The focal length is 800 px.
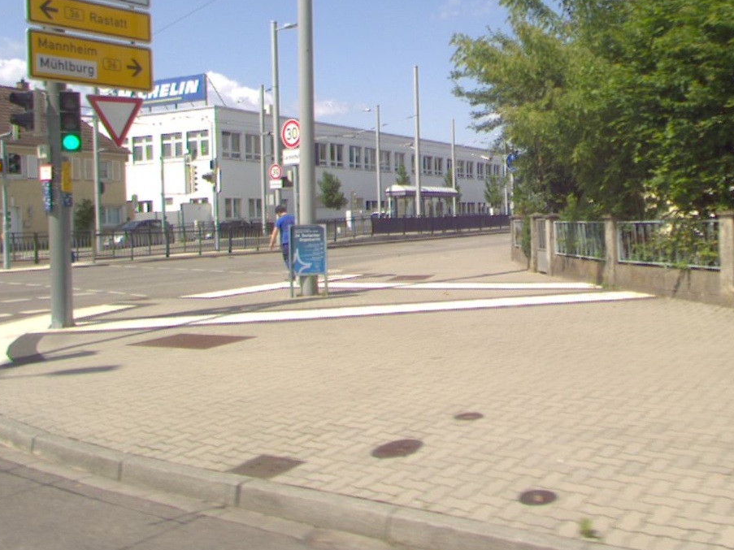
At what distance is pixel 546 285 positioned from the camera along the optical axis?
14484 mm

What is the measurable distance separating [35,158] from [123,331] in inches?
1699

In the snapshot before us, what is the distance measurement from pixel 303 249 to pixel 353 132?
6654 cm

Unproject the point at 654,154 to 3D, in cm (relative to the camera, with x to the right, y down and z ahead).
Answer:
(420, -167, 1118)

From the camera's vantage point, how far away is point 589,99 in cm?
1311

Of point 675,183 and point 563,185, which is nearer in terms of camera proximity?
point 675,183

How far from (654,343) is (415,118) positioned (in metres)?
34.6

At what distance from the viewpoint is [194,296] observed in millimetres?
15712

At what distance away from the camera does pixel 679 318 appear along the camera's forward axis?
9.54 meters

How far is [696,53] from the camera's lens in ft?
31.8

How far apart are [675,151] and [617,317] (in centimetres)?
250

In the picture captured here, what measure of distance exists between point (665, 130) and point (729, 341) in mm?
3791

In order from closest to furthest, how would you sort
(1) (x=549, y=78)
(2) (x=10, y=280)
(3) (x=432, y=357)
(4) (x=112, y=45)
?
(3) (x=432, y=357) → (4) (x=112, y=45) → (1) (x=549, y=78) → (2) (x=10, y=280)

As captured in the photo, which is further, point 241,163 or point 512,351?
point 241,163

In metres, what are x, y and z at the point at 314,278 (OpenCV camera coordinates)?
(-0.92, 0.04, 14.73)

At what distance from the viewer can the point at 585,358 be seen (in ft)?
24.3

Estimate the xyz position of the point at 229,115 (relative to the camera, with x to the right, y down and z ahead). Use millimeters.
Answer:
(-10821, -12278, 64882)

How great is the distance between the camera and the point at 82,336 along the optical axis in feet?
35.2

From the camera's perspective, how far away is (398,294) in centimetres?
1437

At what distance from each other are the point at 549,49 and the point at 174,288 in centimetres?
972

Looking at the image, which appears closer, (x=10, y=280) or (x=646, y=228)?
(x=646, y=228)

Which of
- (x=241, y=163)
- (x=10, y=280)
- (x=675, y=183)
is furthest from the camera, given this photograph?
(x=241, y=163)

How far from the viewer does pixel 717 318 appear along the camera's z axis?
9516 mm
